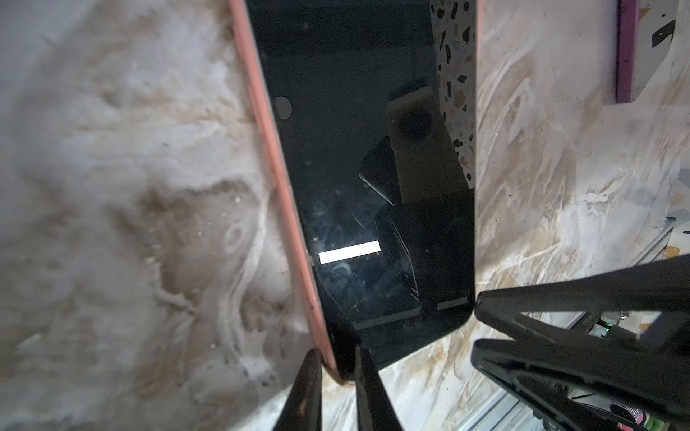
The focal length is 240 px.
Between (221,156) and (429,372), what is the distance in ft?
0.494

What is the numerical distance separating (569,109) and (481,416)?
21.7 cm

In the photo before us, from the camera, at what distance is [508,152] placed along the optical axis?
0.131 meters

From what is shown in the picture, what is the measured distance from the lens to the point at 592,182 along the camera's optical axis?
0.639ft

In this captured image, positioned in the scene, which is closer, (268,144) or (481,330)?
(268,144)

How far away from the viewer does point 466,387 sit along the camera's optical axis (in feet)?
0.559

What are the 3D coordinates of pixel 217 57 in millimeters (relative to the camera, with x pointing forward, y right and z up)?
(62, -31, 40)

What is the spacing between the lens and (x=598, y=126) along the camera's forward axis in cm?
17.7

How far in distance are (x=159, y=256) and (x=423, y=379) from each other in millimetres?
144

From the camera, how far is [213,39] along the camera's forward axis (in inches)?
2.39

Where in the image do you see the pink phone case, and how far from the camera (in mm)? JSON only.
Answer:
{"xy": [284, 187], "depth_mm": 72}

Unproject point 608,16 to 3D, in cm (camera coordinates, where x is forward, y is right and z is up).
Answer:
(14.8, 16.3, 11.9)

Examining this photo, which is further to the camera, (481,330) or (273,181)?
(481,330)

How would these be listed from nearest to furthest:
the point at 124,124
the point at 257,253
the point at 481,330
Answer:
the point at 124,124, the point at 257,253, the point at 481,330

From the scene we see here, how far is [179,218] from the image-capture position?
6.6 centimetres

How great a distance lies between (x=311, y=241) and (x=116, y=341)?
5.8 centimetres

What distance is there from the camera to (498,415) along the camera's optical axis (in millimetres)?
211

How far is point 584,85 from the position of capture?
153 mm
